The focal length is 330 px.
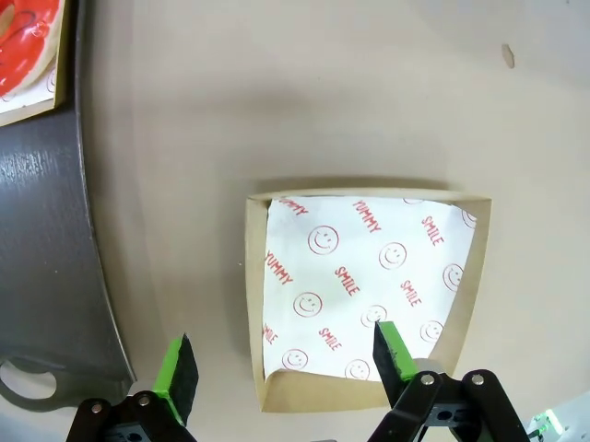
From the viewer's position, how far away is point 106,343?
0.695ft

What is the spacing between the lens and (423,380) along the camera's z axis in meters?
0.090

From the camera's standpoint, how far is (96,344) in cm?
21.2

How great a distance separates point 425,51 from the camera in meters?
0.166

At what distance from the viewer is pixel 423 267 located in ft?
0.657

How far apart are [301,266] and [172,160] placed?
0.324 feet

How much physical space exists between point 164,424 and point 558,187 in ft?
0.909

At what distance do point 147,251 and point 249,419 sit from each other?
158 millimetres

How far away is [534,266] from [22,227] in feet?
1.250

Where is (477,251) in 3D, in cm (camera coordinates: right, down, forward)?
(11.1, 1.4, 17.6)

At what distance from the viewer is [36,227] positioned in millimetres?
184

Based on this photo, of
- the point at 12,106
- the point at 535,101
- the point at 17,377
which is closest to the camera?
the point at 12,106

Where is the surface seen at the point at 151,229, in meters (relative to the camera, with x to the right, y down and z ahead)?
(-0.084, 0.001, 0.192)

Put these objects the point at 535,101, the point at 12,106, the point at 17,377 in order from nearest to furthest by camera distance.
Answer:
the point at 12,106 < the point at 535,101 < the point at 17,377

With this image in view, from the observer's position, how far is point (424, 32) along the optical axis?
0.535 ft

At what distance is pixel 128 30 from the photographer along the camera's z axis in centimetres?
15.6

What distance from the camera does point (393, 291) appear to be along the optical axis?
20.7 centimetres

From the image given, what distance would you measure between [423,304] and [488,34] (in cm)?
18.5

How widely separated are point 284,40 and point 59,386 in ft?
1.026

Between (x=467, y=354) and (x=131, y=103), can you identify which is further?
(x=467, y=354)

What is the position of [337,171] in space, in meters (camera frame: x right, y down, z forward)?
(0.028, -0.032, 0.186)

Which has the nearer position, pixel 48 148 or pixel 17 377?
pixel 48 148

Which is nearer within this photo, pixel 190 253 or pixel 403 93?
pixel 403 93
